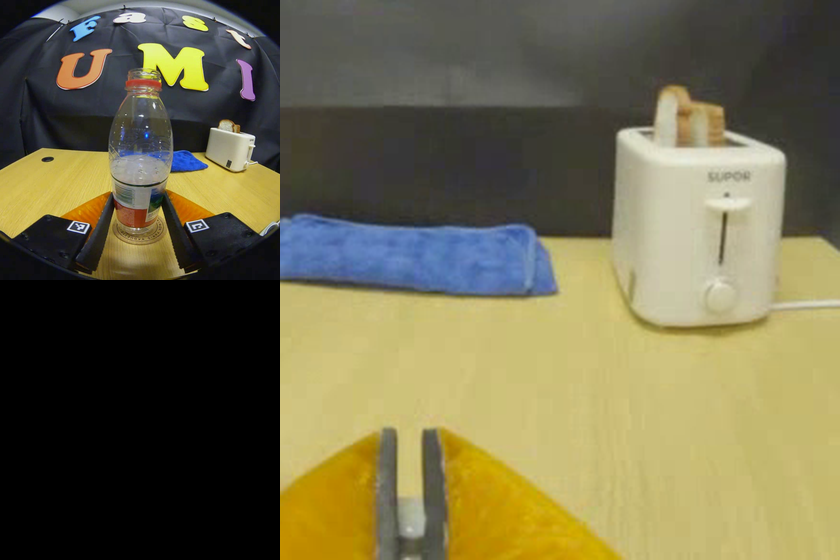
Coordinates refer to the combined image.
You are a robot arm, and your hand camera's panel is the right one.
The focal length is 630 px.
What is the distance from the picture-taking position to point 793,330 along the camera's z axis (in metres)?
0.509

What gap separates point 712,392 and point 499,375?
15.4 cm

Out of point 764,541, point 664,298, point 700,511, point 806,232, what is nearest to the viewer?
point 764,541

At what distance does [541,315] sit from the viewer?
55.3cm

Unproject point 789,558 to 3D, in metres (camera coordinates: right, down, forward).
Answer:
(0.117, 0.156, 0.254)

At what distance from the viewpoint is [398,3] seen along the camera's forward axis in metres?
0.675

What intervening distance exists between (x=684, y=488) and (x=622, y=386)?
126 mm

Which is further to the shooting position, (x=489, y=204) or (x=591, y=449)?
(x=489, y=204)

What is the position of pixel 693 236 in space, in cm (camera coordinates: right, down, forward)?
(10.7, -3.5, 48.2)

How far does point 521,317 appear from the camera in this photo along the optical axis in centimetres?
54.6

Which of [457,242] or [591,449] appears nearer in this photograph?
[591,449]

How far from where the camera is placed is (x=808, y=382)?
0.424 metres

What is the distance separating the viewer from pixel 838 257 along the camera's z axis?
26.40 inches

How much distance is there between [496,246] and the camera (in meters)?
0.680

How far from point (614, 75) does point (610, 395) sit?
1.381 feet

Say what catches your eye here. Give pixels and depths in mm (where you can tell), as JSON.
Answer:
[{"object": "white toaster", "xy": [698, 248], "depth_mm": 485}, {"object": "teapot lid", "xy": [409, 516]}, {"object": "wooden table", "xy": [721, 461], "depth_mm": 342}, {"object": "folded blue cloth", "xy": [385, 254], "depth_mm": 638}]

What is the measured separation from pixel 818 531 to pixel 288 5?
0.872 metres

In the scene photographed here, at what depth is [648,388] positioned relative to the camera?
1.406ft
